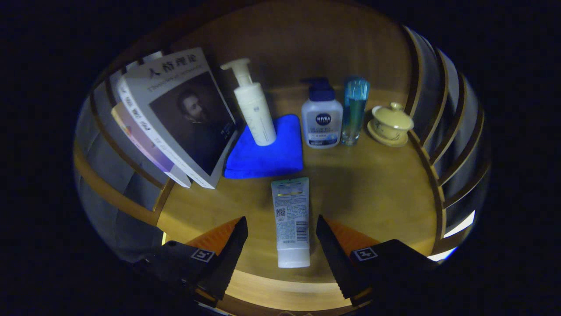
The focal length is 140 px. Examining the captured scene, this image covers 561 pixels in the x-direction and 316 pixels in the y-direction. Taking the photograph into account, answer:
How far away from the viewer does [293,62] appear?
19.5 cm

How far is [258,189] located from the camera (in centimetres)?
22.0

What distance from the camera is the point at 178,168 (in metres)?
0.218

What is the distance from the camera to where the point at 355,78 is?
13.4 centimetres

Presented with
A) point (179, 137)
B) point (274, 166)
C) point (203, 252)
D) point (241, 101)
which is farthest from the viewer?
point (274, 166)

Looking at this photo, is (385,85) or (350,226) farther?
(385,85)

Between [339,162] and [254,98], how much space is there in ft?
0.569

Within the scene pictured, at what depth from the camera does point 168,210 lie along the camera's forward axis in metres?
0.217

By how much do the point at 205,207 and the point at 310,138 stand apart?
22.6 cm

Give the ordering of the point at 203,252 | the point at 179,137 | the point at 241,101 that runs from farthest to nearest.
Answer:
the point at 241,101, the point at 179,137, the point at 203,252

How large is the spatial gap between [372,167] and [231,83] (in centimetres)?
32.4

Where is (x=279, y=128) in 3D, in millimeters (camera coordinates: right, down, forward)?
(-8, -81, 277)

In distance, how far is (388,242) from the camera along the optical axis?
64mm

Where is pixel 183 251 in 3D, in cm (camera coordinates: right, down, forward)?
(-6.5, 6.5, 5.8)

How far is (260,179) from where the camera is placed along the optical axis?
0.758 feet

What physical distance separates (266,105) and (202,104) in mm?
108

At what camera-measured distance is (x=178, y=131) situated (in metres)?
0.151

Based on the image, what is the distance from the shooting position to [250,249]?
0.159 m

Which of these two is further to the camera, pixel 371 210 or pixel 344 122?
pixel 344 122

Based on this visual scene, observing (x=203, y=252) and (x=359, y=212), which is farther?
(x=359, y=212)

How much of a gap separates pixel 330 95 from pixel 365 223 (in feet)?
0.651

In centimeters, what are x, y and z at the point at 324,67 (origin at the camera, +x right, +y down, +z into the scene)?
(7.4, -19.7, 19.3)

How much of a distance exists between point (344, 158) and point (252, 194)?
0.541 ft
